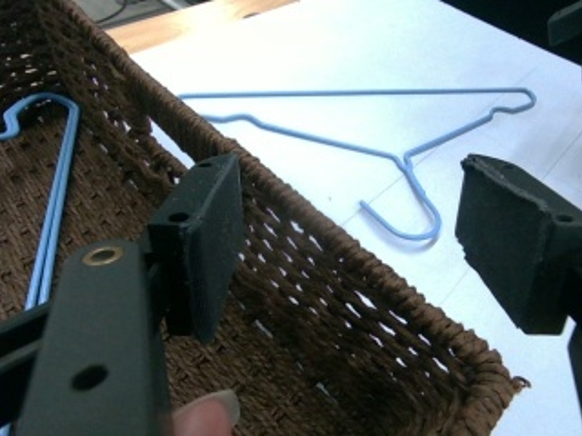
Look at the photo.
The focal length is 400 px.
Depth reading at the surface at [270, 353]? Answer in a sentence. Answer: From the viewpoint of this photo, the surface at [270, 353] is 23.3cm away.
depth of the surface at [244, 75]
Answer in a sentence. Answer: The surface at [244, 75] has a depth from the camera of 41.8cm.
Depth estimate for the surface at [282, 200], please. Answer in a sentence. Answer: The distance from the camera to the surface at [282, 200] is 16.6cm.
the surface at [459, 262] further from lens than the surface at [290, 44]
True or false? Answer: False.
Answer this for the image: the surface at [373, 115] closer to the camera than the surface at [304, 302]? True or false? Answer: False.
